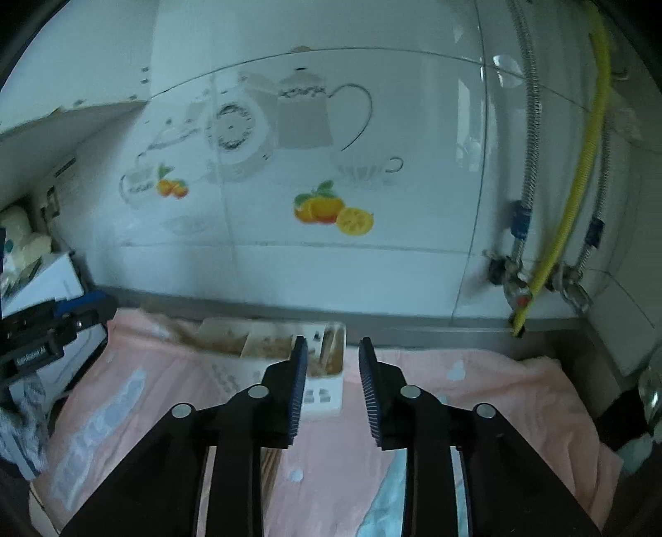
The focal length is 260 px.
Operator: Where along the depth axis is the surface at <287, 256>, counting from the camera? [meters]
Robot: 0.35
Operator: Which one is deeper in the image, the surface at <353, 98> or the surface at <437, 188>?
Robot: surface at <437, 188>
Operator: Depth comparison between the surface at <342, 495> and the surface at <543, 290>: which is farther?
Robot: surface at <543, 290>
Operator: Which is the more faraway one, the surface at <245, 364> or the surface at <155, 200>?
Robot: surface at <155, 200>
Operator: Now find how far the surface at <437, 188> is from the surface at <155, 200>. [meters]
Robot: 0.42
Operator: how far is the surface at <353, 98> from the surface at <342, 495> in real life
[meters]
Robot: 0.48
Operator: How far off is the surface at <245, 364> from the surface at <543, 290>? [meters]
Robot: 0.45
